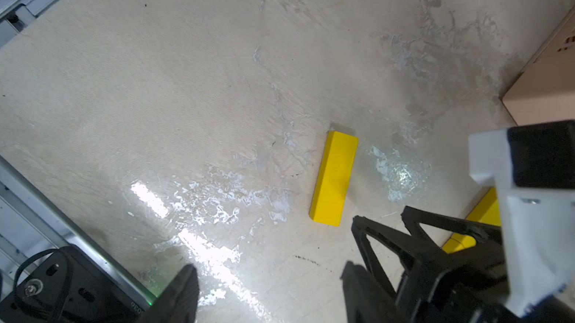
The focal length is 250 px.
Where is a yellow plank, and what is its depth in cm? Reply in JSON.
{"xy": [340, 148], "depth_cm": 25.6}
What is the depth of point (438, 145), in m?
0.299
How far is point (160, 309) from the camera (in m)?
0.073
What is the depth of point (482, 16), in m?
0.309
